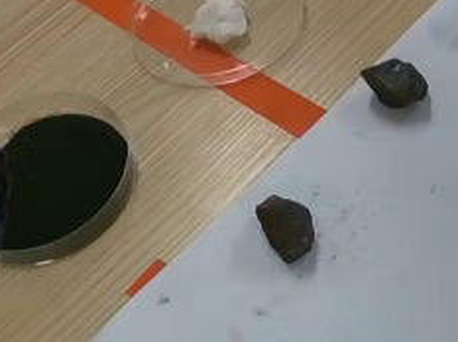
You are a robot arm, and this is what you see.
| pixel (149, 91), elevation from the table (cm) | 0.0 |
